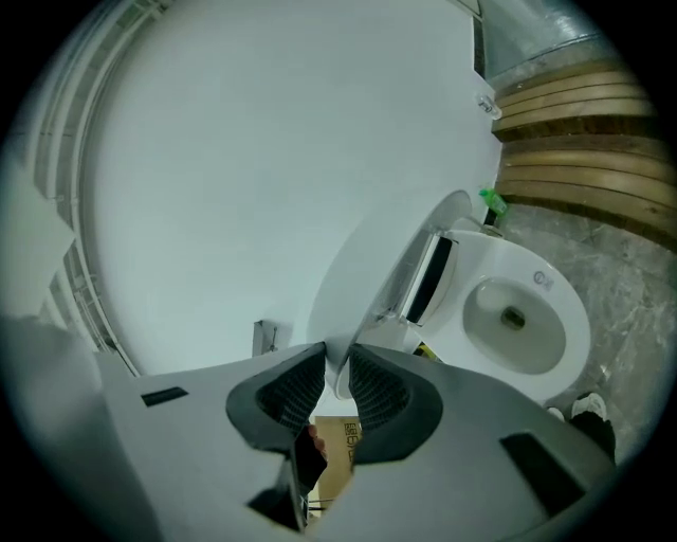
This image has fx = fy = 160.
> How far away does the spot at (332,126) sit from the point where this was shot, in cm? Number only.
49.1
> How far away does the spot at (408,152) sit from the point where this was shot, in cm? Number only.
55.0
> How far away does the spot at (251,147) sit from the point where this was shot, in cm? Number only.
48.0
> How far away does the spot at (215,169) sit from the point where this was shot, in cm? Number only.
48.3
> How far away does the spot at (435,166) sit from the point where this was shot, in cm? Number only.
57.6
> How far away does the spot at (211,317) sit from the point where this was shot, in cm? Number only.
67.4
